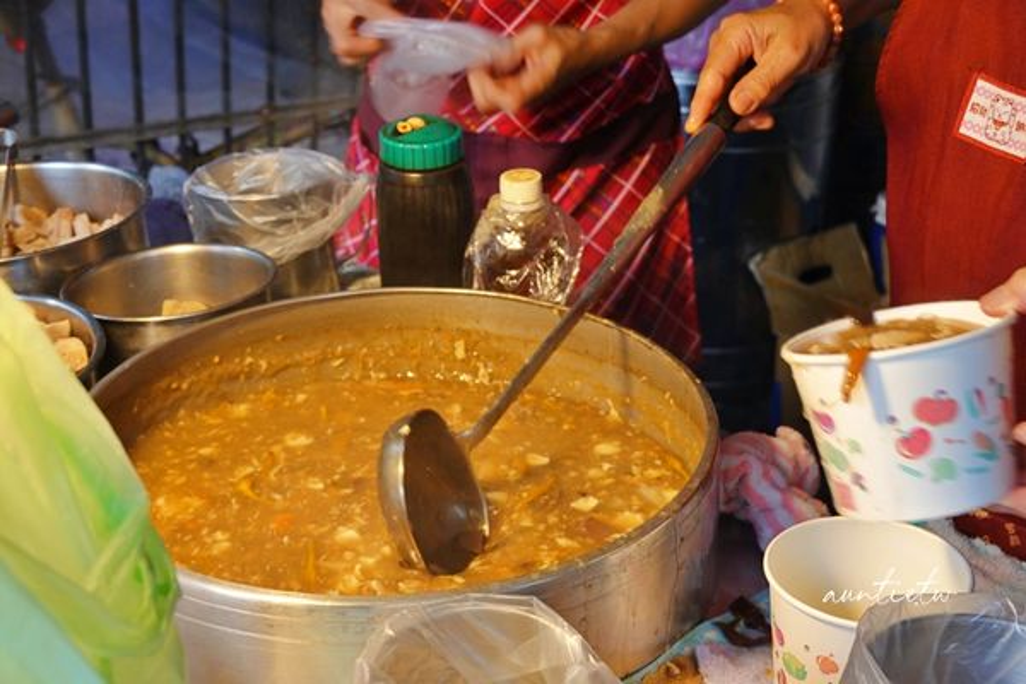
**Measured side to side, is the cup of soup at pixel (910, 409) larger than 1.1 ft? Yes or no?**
no

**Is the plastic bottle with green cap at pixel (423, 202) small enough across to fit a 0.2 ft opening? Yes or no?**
no

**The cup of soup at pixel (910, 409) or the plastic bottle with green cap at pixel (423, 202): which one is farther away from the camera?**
the plastic bottle with green cap

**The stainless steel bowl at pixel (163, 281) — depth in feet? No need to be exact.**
approximately 6 ft

